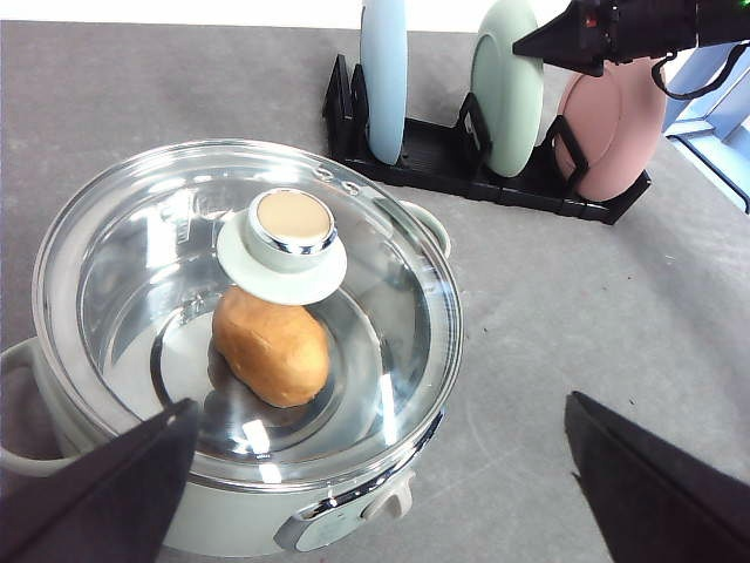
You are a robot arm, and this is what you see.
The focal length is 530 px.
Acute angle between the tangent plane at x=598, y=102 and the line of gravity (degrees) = 13
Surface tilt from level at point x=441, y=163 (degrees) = 2
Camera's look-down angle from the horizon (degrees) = 48
